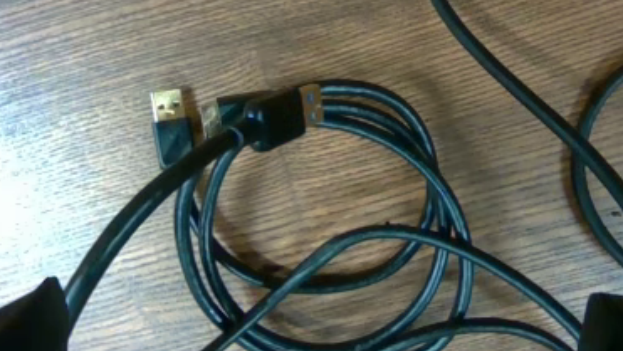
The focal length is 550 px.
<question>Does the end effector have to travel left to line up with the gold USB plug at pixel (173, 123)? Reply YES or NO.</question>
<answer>YES</answer>
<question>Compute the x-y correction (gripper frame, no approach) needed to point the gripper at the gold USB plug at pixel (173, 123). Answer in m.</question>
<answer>left 0.064 m, then down 0.020 m</answer>
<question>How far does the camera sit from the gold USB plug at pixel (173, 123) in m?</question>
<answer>0.217 m</answer>
